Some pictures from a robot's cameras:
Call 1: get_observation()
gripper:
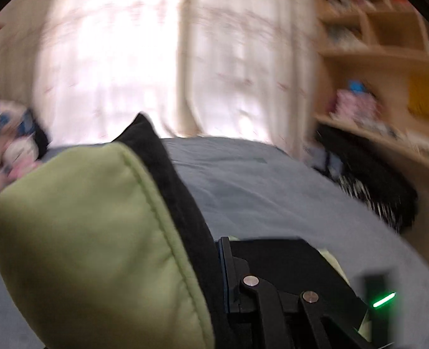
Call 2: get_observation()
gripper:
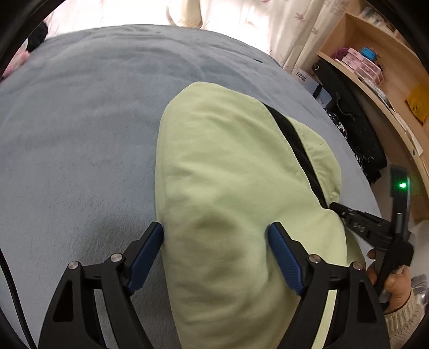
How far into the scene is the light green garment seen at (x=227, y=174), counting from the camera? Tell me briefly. About 11.9cm.
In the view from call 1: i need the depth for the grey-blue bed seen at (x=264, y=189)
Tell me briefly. Depth: 60.0cm.
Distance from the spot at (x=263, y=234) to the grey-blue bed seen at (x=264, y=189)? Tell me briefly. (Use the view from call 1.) Approximately 22.1cm.
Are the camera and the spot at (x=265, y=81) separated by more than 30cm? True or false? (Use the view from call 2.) True
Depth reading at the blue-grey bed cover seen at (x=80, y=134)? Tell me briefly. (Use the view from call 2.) The depth is 14.1cm.
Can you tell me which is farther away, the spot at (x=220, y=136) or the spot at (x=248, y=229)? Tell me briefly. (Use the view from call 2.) The spot at (x=220, y=136), it's more distant.
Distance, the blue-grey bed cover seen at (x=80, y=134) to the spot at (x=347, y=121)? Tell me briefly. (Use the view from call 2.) My estimate is 108.3cm.
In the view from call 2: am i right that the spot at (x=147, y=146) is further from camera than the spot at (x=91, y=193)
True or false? True
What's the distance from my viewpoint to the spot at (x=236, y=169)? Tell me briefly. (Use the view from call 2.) Somewhere near 12.5cm.
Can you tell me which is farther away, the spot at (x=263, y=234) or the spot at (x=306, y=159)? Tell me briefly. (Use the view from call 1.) That's the spot at (x=306, y=159).
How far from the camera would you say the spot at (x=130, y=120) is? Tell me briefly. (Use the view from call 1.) Around 106.7cm.
